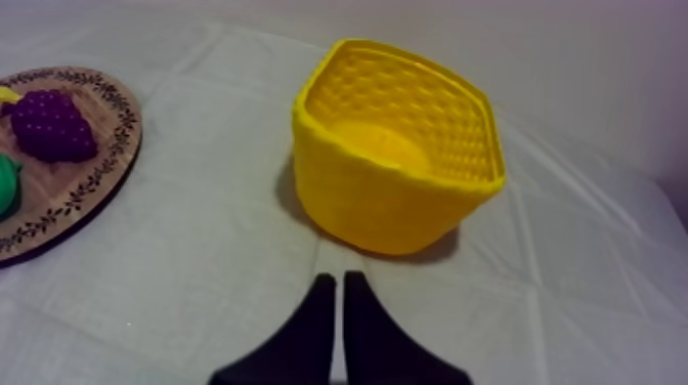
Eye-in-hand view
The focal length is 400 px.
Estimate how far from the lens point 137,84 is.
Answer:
That's 16.5 inches.
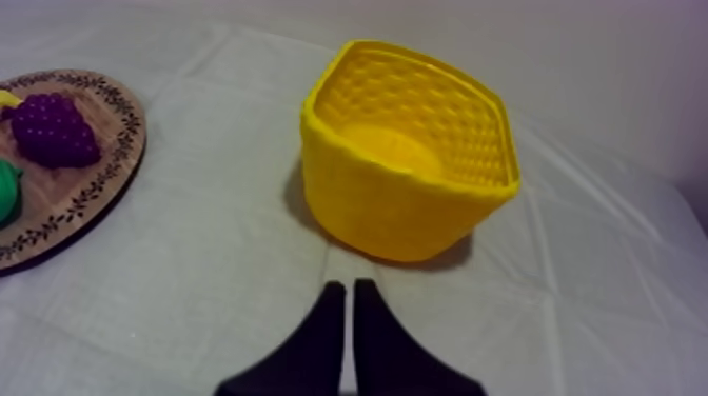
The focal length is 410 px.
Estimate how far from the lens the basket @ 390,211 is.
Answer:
That's 11.5 inches.
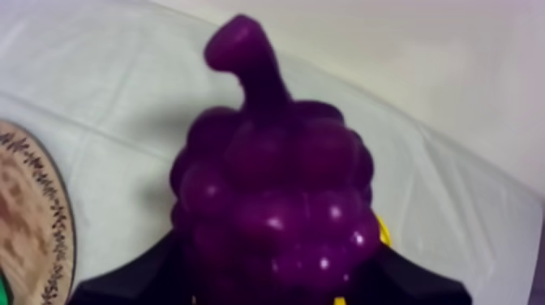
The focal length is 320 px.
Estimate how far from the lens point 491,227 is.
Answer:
That's 19.3 inches.
